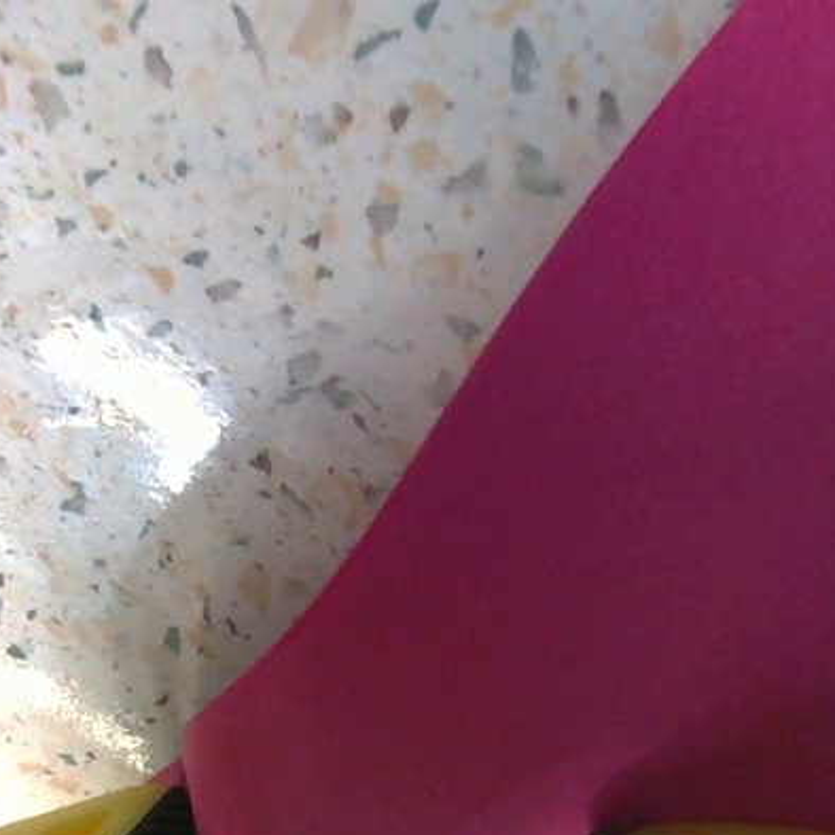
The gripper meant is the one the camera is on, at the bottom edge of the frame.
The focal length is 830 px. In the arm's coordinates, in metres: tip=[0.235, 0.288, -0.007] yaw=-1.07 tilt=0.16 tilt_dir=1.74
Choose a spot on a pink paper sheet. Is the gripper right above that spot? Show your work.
Pink paper sheet: pixel (730, 552)
Where the gripper would land: (422, 825)
Gap right in the picture ≈ 0.027 m
Gap up in the picture ≈ 0.037 m
Picture right, in the arm's axes = (cos(yaw), sin(yaw)) = (cos(-1.07), sin(-1.07)) = (0.480, -0.877)
Picture up, in the arm's axes = (-sin(yaw), cos(yaw)) = (0.877, 0.480)
Move = gap right · picture right + gap up · picture up = 0.027 · (0.480, -0.877) + 0.037 · (0.877, 0.480) = (0.045, -0.006) m
New position = tip + move = (0.235, 0.288) + (0.045, -0.006) = (0.280, 0.282) m
Distance to move = √(0.045² + (-0.006)²) = 0.045 m
Lined up (within 0.02 m)? 0.045 ≥ 0.02, so no
